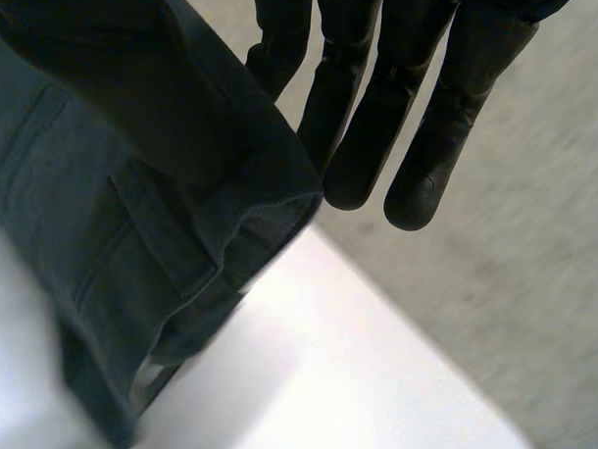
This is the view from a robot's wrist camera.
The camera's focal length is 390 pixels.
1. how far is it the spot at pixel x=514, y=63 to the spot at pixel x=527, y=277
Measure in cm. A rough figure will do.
around 33 centimetres
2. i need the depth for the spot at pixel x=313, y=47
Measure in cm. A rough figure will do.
around 70 centimetres
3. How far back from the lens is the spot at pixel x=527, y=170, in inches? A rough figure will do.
around 23 inches
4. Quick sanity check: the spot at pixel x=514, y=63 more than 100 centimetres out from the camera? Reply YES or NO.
NO
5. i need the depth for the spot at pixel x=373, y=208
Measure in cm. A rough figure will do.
around 69 centimetres
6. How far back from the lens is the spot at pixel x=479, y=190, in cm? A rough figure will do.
around 62 centimetres
